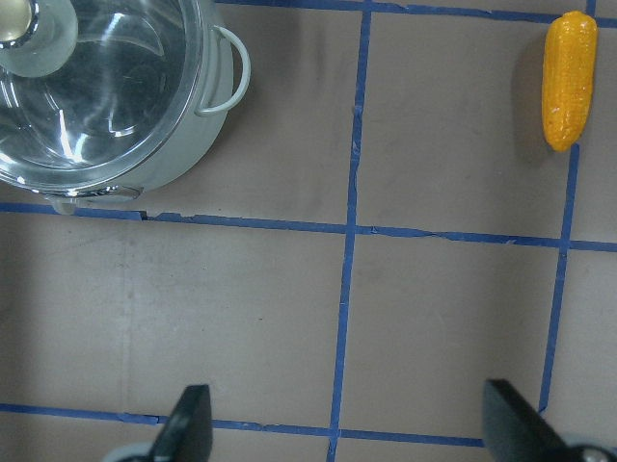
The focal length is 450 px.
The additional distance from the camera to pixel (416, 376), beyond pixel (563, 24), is 7.3 cm.
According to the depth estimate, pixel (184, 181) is 49.5 cm from the camera.
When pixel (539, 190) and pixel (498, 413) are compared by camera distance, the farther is pixel (539, 190).
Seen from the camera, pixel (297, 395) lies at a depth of 51.5 cm.
